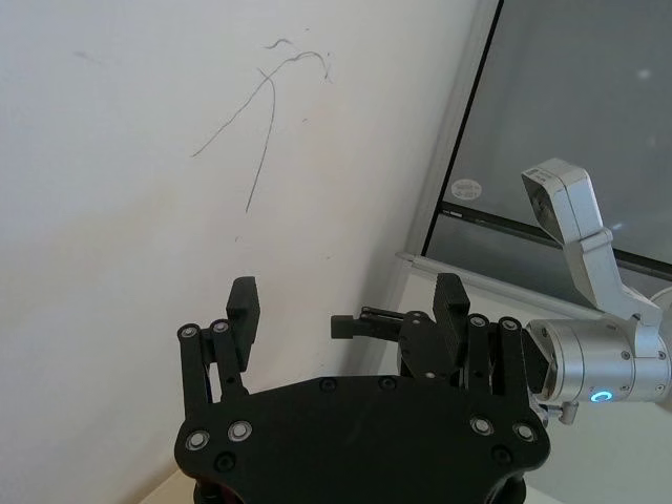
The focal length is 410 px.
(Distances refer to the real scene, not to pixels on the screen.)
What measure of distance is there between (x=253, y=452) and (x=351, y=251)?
21.50 inches

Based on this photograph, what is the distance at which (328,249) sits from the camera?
55.7 centimetres

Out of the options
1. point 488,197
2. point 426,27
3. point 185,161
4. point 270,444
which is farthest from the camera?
point 488,197

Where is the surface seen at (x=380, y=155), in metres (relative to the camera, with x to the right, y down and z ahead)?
(0.067, -0.144, 0.611)

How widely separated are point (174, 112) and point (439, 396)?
0.212 m

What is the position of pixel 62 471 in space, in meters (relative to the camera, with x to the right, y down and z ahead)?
(-0.175, 0.140, 0.263)

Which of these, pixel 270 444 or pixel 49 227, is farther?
pixel 49 227

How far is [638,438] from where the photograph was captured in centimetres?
77.8

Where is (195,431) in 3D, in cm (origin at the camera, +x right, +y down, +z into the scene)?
(-3.9, 4.9, 11.4)

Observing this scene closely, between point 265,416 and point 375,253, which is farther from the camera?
point 375,253

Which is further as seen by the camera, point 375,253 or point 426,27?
point 375,253

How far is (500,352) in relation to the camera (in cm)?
14.5

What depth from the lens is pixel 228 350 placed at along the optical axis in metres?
0.151

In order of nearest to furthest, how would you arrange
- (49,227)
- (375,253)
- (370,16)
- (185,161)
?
(49,227) < (185,161) < (370,16) < (375,253)

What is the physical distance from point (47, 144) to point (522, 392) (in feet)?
0.714

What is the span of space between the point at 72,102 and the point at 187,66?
7.1cm

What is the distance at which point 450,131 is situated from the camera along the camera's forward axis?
0.929 metres

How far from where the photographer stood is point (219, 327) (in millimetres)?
159

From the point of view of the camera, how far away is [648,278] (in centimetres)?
90.4

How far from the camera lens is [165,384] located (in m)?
0.334

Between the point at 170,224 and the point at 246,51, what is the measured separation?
125mm

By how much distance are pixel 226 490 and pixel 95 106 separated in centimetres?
18.2

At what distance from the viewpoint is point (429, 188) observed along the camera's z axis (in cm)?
96.2
